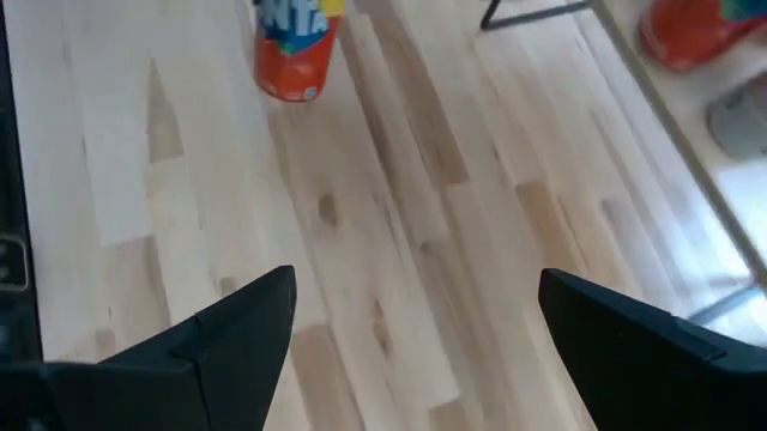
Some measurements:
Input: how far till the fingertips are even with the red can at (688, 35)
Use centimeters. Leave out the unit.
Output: 20.3
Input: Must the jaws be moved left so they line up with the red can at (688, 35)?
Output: no
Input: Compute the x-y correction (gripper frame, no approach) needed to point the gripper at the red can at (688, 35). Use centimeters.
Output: right by 19.9, then up by 7.9
